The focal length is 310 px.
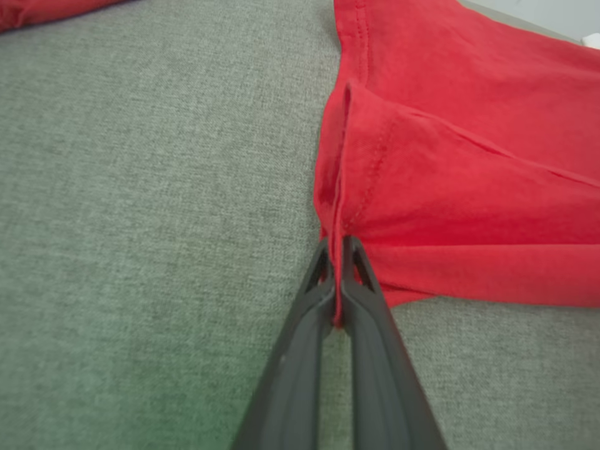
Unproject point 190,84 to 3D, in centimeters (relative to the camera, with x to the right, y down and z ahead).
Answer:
(-4.6, -6.0, 13.5)

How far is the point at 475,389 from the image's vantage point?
90 millimetres

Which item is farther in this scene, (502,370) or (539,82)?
(539,82)

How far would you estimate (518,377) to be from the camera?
0.305ft

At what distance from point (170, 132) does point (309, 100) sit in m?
0.060

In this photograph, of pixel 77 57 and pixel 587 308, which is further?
pixel 77 57

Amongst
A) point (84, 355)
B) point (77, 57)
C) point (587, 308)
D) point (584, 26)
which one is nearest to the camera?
point (84, 355)

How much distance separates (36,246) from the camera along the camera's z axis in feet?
0.315

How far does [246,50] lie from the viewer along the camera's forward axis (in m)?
0.153

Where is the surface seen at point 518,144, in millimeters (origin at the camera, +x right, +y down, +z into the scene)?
(114, -43, 148)

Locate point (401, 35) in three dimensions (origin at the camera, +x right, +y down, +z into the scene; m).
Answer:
(0.055, -0.103, 0.163)

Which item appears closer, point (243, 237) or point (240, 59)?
point (243, 237)

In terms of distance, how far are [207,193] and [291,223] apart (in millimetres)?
31

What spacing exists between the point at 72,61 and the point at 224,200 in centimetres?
9.3

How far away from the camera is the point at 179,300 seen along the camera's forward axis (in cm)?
9.4

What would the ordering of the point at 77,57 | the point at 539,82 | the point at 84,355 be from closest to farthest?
the point at 84,355
the point at 77,57
the point at 539,82

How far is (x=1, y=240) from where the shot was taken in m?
0.095

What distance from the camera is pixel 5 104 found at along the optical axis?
0.390 ft

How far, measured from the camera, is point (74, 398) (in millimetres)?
81

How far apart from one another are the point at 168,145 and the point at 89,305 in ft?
0.198

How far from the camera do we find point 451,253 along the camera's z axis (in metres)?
0.110

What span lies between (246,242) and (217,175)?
0.029 metres

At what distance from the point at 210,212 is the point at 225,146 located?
0.096 feet
